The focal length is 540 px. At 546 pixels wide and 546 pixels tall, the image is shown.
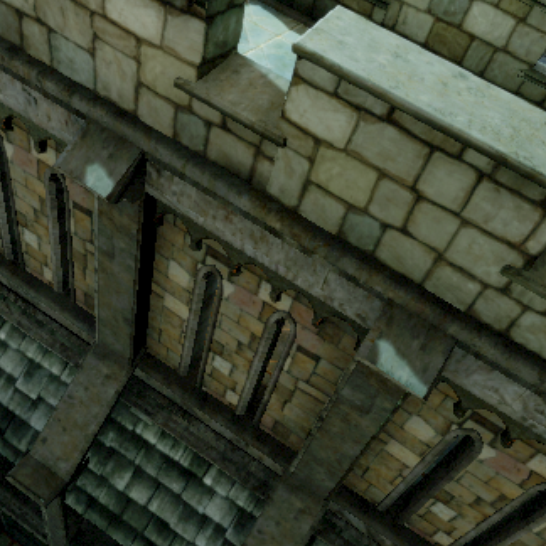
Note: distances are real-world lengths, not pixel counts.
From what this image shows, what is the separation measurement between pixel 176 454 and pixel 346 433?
3.39 meters

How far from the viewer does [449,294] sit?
13.8ft

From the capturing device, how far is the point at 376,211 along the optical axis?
161 inches

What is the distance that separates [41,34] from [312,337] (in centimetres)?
392

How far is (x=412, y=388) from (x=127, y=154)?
3188 millimetres

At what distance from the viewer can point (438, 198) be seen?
3695 mm

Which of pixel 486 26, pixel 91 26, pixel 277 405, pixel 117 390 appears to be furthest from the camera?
pixel 117 390

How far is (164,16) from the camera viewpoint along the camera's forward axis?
159 inches

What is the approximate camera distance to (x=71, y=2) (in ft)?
14.7

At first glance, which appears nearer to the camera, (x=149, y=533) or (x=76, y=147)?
(x=76, y=147)

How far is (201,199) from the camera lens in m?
5.13

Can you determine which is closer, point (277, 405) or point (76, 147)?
point (76, 147)

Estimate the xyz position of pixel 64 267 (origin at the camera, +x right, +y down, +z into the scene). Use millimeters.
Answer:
(-2857, -162, 8184)

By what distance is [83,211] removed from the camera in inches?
269

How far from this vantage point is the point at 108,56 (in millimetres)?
4622

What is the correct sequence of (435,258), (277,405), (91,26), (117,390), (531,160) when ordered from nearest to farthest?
1. (531,160)
2. (435,258)
3. (91,26)
4. (277,405)
5. (117,390)

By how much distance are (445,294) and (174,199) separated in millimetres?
2708

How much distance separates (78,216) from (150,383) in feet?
9.62

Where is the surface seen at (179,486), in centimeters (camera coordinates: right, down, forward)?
(-127, 301, 875)

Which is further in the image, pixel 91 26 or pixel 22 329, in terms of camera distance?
pixel 22 329

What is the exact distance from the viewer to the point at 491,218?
3.58 metres

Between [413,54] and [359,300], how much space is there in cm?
219

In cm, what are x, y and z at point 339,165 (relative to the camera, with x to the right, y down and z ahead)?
(51, -83, 401)
